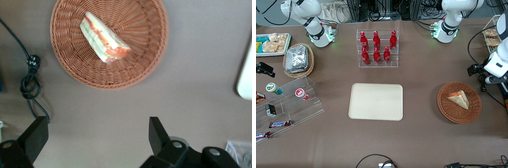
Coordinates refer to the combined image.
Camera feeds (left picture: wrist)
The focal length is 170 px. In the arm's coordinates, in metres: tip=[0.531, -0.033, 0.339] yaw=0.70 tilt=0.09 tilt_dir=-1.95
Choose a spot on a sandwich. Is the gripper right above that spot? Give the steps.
Sandwich: at (104, 37)
Going straight down, the gripper lands at: (116, 57)
Offset right in the picture ≈ -0.023 m
Offset up in the picture ≈ 0.065 m
Picture right, in the arm's axes = (cos(yaw), sin(yaw)) = (cos(0.70), sin(0.70)) = (0.765, 0.644)
Picture up, in the arm's axes = (-sin(yaw), cos(yaw)) = (-0.644, 0.765)
Move = offset right × picture right + offset up × picture up = -0.023 × (0.765, 0.644) + 0.065 × (-0.644, 0.765) = (-0.059, 0.035) m
Goal = tip + move = (0.531, -0.033) + (-0.059, 0.035) = (0.472, 0.002) m
Length of the move = √((-0.059)² + 0.035²) = 0.069 m
Lined up (within 0.02 m)? 0.069 ≥ 0.02, so no
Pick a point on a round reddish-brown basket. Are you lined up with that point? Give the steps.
Round reddish-brown basket: at (137, 22)
Going straight down, the gripper lands at: (116, 57)
Offset right in the picture ≈ 0.057 m
Offset up in the picture ≈ 0.100 m
Picture right, in the arm's axes = (cos(yaw), sin(yaw)) = (cos(0.70), sin(0.70)) = (0.765, 0.644)
Picture up, in the arm's axes = (-sin(yaw), cos(yaw)) = (-0.644, 0.765)
Move = offset right × picture right + offset up × picture up = 0.057 × (0.765, 0.644) + 0.100 × (-0.644, 0.765) = (-0.021, 0.113) m
Goal = tip + move = (0.531, -0.033) + (-0.021, 0.113) = (0.510, 0.080) m
Length of the move = √((-0.021)² + 0.113²) = 0.115 m
Lined up (within 0.02 m)? 0.115 ≥ 0.02, so no
